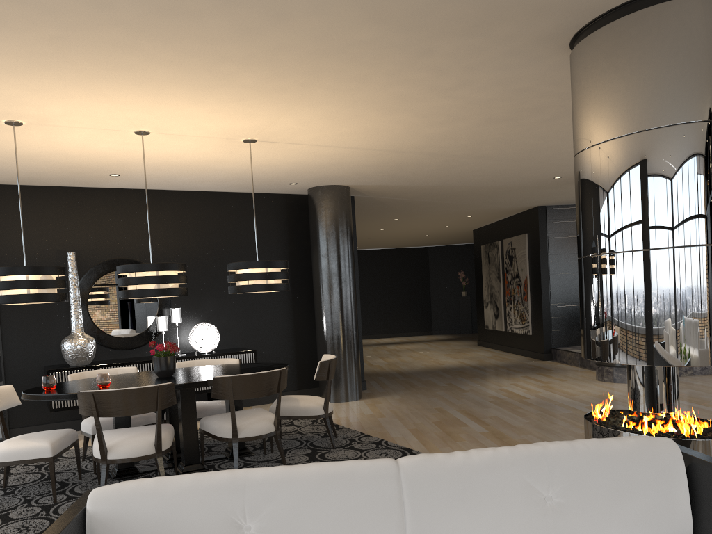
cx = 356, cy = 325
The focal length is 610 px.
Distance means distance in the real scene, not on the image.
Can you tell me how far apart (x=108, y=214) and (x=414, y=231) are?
26.7 feet

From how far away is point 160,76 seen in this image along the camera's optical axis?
373cm

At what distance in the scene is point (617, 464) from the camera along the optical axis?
6.60 feet

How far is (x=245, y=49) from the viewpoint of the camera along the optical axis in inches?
134

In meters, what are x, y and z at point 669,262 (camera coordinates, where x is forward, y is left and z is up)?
(3.04, -1.55, 0.31)

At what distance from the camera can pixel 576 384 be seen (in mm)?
8122

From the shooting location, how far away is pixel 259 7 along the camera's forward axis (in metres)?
2.94

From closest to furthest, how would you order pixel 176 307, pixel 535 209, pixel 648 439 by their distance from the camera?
pixel 648 439, pixel 176 307, pixel 535 209

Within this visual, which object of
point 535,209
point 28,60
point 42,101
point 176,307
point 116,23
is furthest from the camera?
point 535,209

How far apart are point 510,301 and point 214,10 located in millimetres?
10085

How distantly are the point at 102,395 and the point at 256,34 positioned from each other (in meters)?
2.47

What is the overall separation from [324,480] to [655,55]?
8.63 feet

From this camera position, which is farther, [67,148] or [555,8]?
[67,148]

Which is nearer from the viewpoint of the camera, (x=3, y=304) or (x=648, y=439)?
(x=648, y=439)

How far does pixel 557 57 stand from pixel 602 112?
0.75m

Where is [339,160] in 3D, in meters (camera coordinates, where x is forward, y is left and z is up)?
(6.30, 0.17, 1.70)

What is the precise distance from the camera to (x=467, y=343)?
15.4 m

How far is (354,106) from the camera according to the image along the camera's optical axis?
14.9ft

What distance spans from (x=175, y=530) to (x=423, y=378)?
7.86 meters

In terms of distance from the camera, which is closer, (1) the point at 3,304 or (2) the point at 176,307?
(1) the point at 3,304

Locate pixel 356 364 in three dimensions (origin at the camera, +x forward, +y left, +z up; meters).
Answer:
(7.88, 0.00, -0.50)

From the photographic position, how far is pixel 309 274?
827cm

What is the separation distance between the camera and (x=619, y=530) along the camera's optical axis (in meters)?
1.99
